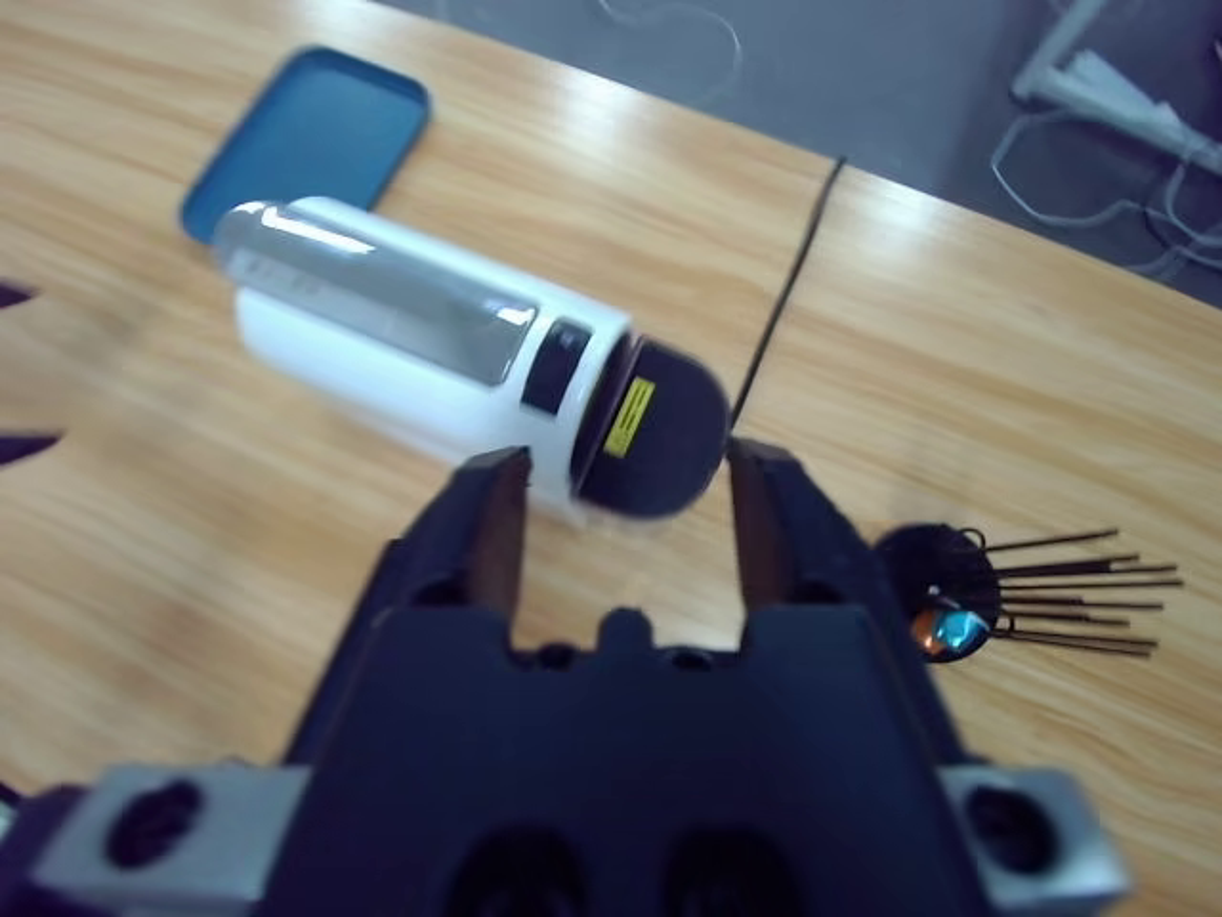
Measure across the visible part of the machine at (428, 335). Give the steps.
True size ~ 28.3 cm
Edges: (214, 236), (715, 469)
Apparent size = sqrt((715 - 214)**2 + (469 - 236)**2) = 553 px
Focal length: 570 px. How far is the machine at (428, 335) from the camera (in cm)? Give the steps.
Distance from the camera = focal length * true size / apparent size = 570 * 28.3 / 553 = 29.2 cm
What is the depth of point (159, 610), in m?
0.464
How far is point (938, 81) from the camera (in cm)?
149.2
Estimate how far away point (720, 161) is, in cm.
54.6
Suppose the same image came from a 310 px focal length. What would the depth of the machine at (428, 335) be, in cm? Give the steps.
Distance from the camera = focal length * true size / apparent size = 310 * 28.3 / 553 = 15.9 cm
